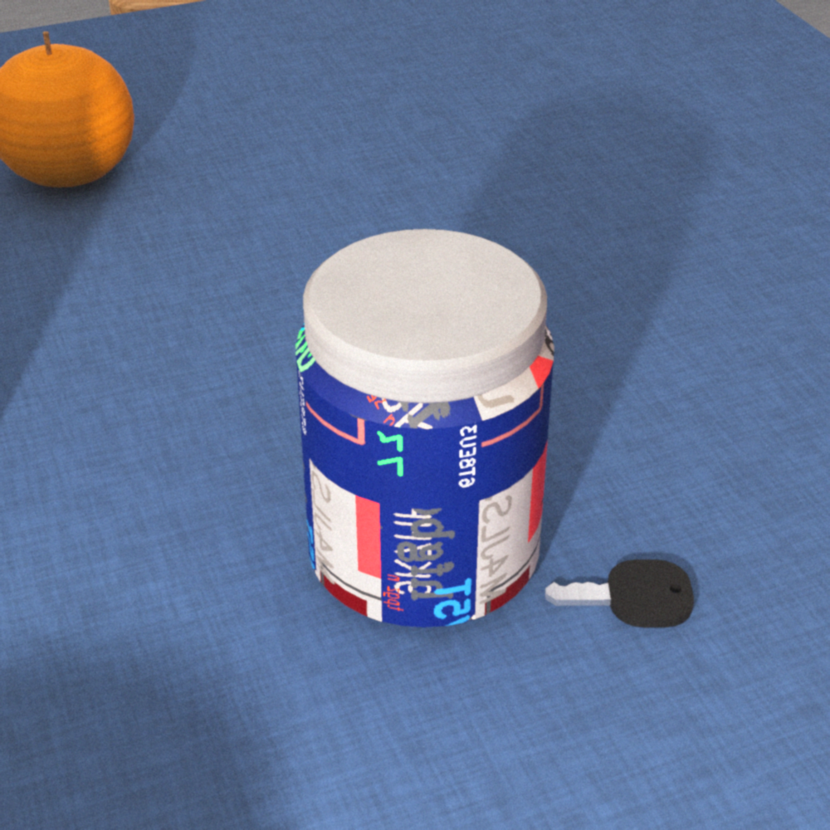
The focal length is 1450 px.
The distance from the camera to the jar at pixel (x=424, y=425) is 0.408 m.
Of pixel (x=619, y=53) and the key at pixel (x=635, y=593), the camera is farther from pixel (x=619, y=53).
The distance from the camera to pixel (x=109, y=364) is 0.576 m.
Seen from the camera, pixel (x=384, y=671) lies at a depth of 0.454 m.
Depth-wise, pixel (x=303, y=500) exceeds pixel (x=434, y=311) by 0.097 m.
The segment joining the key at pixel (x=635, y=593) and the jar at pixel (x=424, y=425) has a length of 0.111 m.
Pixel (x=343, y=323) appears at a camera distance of 0.413 m.
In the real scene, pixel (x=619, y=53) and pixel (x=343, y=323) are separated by 0.436 m, point to point.
